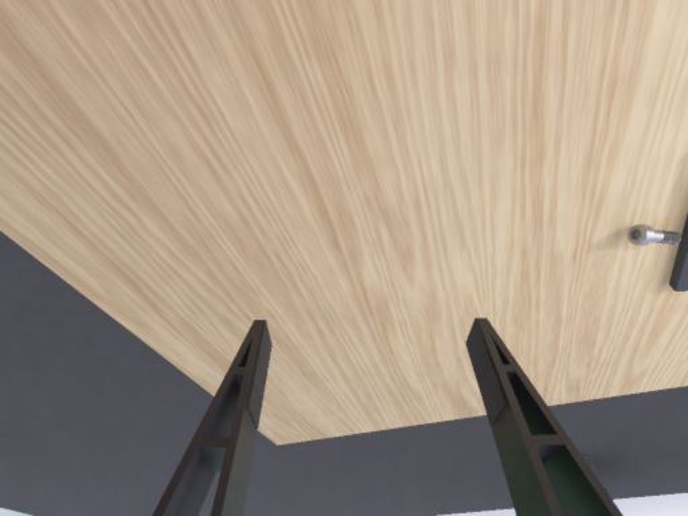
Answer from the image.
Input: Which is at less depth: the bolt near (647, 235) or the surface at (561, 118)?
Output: the surface at (561, 118)
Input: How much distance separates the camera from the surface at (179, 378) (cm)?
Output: about 173.8 centimeters
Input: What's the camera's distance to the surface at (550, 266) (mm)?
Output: about 298 millimeters
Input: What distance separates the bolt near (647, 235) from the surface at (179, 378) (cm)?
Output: about 189.7 centimeters
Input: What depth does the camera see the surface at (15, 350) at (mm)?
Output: about 1550 millimeters
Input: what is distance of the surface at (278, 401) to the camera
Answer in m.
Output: about 0.461 meters
